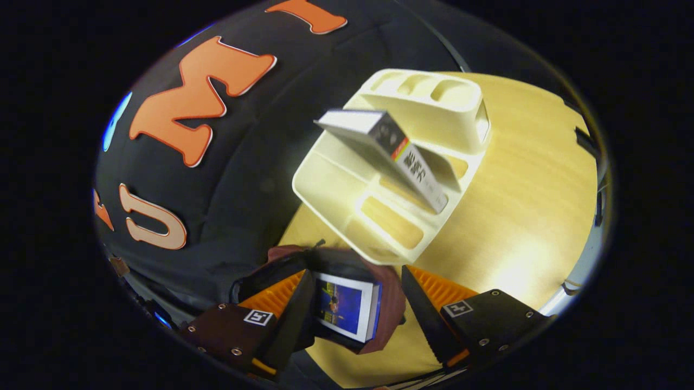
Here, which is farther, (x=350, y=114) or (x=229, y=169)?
(x=229, y=169)

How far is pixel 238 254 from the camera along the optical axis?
0.532m

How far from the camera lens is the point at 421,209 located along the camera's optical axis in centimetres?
33.1

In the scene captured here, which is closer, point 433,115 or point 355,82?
point 433,115

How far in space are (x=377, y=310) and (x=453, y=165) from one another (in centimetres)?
36.4

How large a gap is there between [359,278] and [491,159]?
39.6 centimetres

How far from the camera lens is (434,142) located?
0.331 metres

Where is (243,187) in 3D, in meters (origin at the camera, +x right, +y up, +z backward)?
(-0.300, 0.039, -0.432)

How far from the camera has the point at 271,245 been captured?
2.059 ft

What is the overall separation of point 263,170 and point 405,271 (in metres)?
0.460

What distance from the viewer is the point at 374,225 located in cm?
38.2

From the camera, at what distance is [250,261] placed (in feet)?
1.931

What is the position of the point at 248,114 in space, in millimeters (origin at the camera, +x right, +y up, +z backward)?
(-242, 236, -324)

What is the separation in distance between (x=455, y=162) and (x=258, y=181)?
20.15 inches

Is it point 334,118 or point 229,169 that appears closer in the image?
point 334,118

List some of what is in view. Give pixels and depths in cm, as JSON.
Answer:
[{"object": "shelf", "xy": [336, 189], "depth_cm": 37.6}, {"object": "blue book", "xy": [347, 305], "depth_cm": 29.1}]

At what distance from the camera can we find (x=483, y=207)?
10.10 inches

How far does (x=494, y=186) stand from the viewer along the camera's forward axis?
0.250 metres
